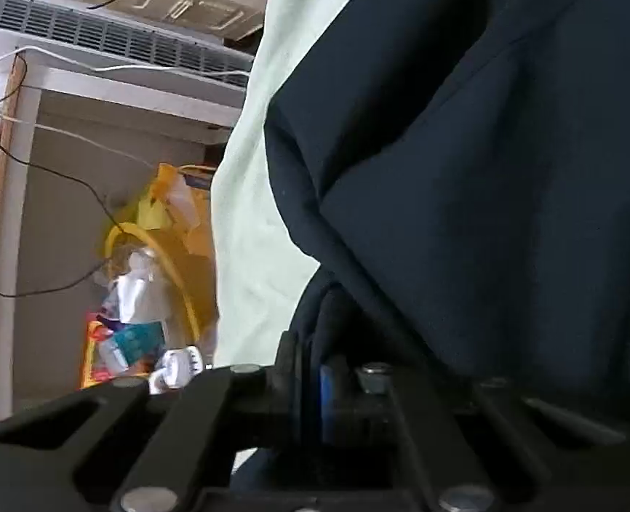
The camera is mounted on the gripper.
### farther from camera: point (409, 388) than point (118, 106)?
no

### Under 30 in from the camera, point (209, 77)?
no

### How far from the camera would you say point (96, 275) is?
approximately 49.8 in

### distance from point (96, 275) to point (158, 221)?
approximately 10.1 in

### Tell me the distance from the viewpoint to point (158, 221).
approximately 45.4 in

